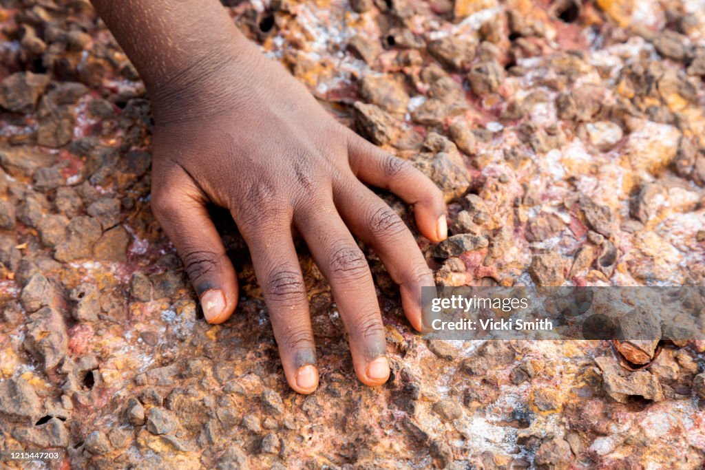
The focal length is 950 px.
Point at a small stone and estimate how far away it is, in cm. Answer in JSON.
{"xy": [627, 381], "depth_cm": 43.3}
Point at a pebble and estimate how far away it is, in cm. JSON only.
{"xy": [47, 336], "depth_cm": 44.3}
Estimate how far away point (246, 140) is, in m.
0.481
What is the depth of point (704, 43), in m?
0.593
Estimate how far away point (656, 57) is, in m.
0.579
